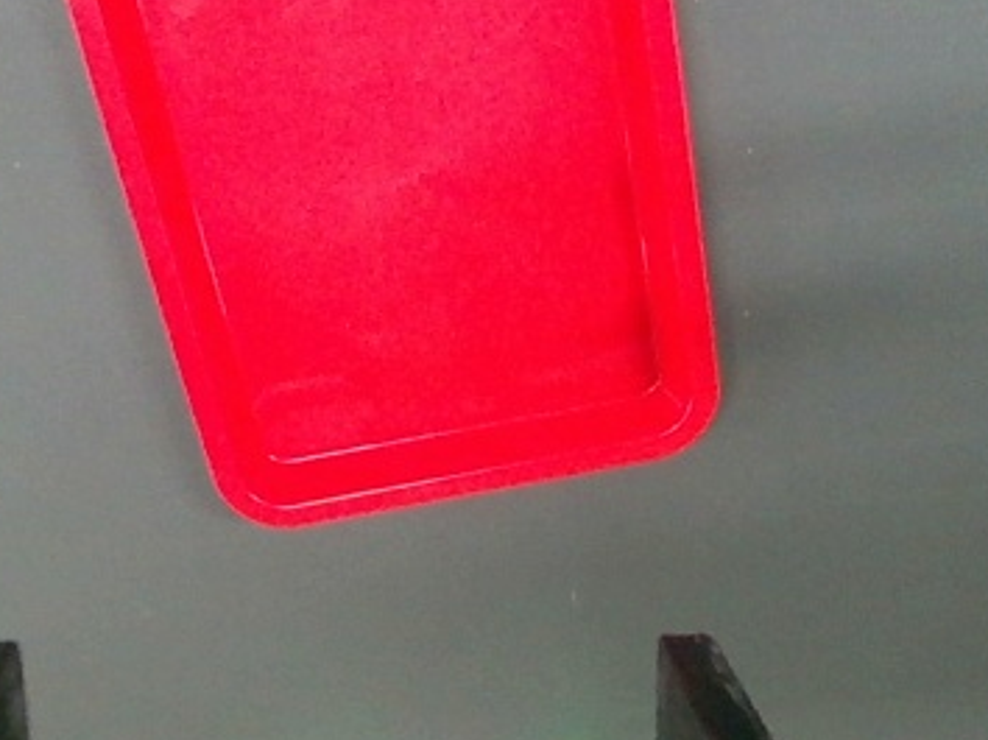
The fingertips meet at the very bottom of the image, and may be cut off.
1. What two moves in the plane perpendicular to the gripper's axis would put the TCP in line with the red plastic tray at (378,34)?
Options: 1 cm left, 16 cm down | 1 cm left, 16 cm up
1 cm left, 16 cm up
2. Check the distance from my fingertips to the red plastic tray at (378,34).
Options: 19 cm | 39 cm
39 cm
